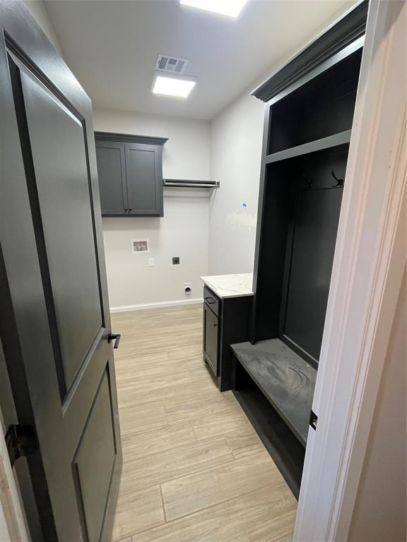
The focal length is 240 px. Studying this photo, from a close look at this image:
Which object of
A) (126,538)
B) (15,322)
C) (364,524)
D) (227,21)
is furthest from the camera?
(227,21)

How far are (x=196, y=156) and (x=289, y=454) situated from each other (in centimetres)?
372

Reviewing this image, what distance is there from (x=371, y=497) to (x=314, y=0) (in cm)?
263

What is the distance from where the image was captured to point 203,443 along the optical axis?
170 cm

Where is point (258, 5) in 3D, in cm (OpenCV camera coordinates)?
(36, -174, 158)

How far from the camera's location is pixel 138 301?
3967 mm

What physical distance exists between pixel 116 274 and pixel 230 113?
8.96 ft

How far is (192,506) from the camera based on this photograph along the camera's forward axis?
134cm

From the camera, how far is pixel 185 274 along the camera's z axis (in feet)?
13.5

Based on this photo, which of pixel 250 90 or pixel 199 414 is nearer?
pixel 199 414

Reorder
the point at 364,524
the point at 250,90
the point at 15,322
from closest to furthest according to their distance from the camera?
1. the point at 15,322
2. the point at 364,524
3. the point at 250,90

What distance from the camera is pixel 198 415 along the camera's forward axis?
1938mm

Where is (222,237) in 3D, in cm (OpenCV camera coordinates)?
(27, -49, 354)

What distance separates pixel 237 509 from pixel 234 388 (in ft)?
2.92

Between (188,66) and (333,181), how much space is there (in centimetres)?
179

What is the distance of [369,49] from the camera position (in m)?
0.57

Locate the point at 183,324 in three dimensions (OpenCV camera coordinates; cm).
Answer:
(-29, 77, 347)

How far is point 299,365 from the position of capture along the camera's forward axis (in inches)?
69.8

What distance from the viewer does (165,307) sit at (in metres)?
4.07

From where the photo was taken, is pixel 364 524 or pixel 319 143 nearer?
pixel 364 524

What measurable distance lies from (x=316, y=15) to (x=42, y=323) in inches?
98.2

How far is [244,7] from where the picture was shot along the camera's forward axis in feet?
5.21
